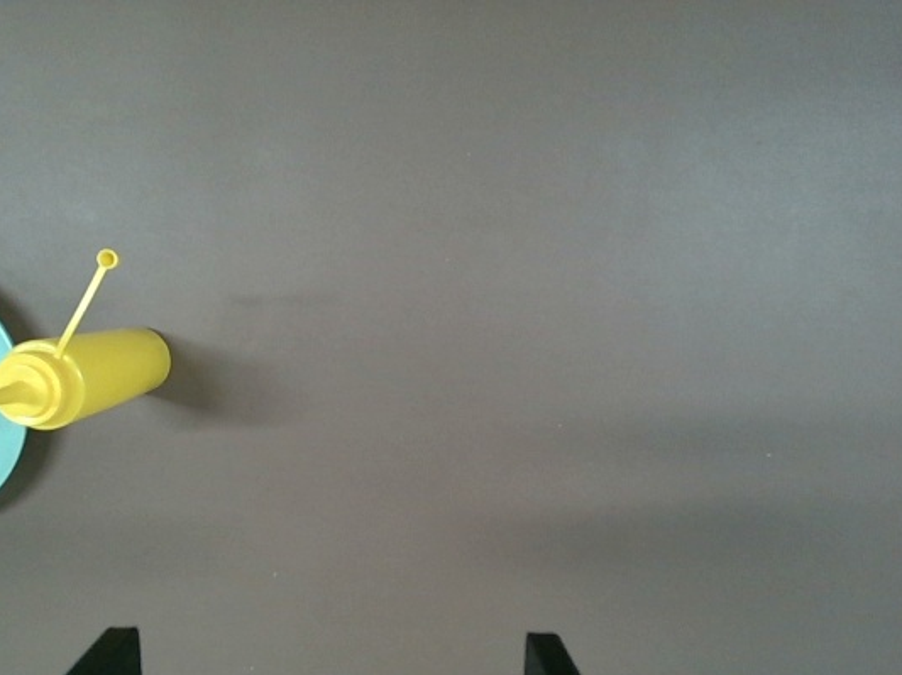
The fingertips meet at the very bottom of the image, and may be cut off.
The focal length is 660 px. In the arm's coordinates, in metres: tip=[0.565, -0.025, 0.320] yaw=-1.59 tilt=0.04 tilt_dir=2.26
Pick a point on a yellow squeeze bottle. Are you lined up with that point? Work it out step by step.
Yellow squeeze bottle: pixel (51, 381)
Where the gripper would land: (377, 427)
Error right in the image ~ -0.161 m
Error up in the image ~ 0.052 m
Image right, in the arm's axes = (cos(yaw), sin(yaw)) = (cos(-1.59), sin(-1.59)) = (-0.019, -1.000)
Image up, in the arm's axes = (-sin(yaw), cos(yaw)) = (1.000, -0.019)
Move = error right * image right + error up * image up = -0.161 * (-0.019, -1.000) + 0.052 * (1.000, -0.019) = (0.055, 0.160) m
Target = tip + move = (0.565, -0.025) + (0.055, 0.160) = (0.620, 0.135) m
Distance to move = sqrt(0.055**2 + 0.160**2) = 0.169 m
Lined up (within 0.02 m)? 0.169 >= 0.02, so no
